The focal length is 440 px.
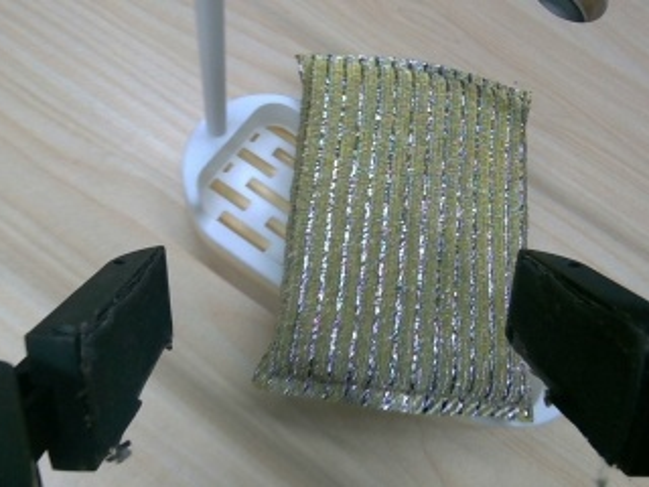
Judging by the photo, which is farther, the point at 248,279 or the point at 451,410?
the point at 248,279

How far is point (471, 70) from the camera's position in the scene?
0.240m

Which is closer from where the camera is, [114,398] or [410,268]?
[114,398]

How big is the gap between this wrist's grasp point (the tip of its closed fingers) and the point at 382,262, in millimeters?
43

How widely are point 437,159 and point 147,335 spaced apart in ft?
0.405

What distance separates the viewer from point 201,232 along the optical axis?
167mm

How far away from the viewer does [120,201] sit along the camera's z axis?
7.05 inches

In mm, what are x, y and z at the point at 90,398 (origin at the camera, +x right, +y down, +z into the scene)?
(-35, 24, 65)

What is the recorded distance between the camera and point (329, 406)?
168 mm

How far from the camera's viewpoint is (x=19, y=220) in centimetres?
16.8

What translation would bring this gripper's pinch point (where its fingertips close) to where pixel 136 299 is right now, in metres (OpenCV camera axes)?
(-0.036, 0.004, -0.034)

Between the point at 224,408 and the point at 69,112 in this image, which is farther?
the point at 69,112

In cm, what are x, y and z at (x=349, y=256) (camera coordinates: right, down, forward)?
(0.8, 0.4, 15.1)

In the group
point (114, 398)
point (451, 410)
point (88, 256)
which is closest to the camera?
point (114, 398)

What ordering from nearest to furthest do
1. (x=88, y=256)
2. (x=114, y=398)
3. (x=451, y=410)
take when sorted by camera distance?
1. (x=114, y=398)
2. (x=451, y=410)
3. (x=88, y=256)

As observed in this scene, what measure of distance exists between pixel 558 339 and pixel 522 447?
0.387ft

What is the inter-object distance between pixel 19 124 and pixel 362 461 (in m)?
0.197

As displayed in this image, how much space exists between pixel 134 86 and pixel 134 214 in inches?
2.53

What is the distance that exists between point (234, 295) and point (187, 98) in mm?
96

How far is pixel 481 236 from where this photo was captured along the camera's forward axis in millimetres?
161

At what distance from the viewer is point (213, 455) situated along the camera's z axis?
0.508ft

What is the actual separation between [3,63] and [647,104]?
1.092ft

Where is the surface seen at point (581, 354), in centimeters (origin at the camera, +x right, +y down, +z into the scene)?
(4.4, 1.9, 7.8)

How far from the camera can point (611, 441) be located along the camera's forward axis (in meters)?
0.073

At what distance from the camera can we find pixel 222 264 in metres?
0.178

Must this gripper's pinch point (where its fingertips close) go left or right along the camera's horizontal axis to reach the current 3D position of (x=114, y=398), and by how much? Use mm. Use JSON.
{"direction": "left", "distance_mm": 37}

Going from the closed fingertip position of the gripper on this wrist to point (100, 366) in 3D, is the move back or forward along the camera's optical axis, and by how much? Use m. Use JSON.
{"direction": "back", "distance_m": 0.046}
